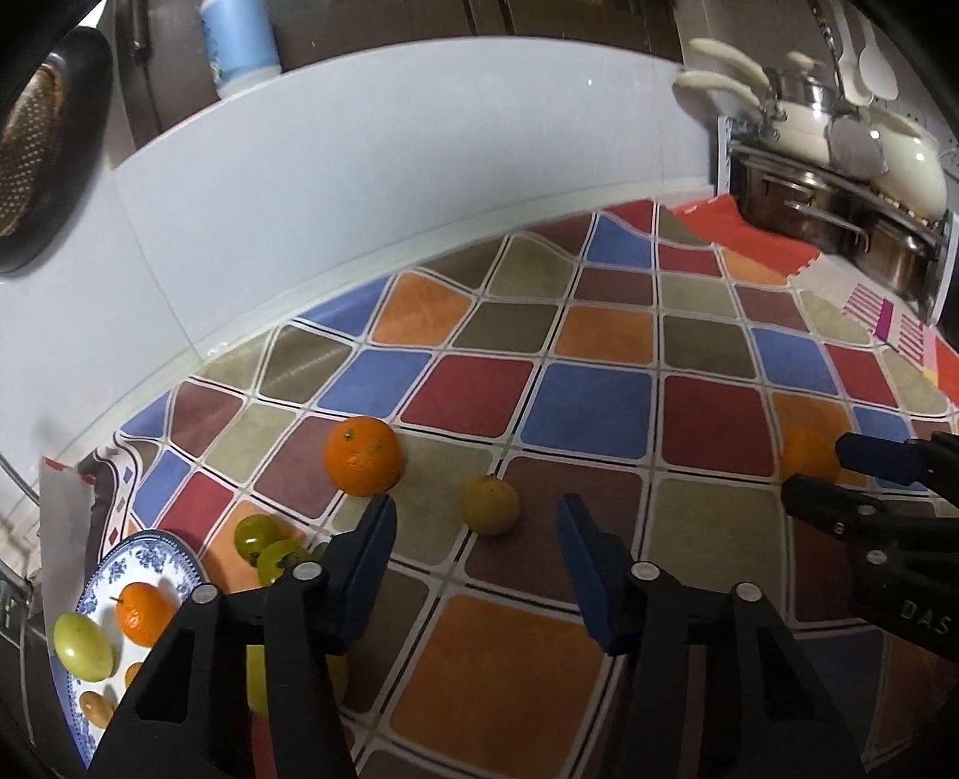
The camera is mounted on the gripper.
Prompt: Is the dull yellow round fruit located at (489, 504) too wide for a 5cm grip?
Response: no

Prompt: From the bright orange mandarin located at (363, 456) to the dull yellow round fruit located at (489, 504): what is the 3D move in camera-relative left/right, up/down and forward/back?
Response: 6.0cm right, 1.7cm down, 2.1cm back

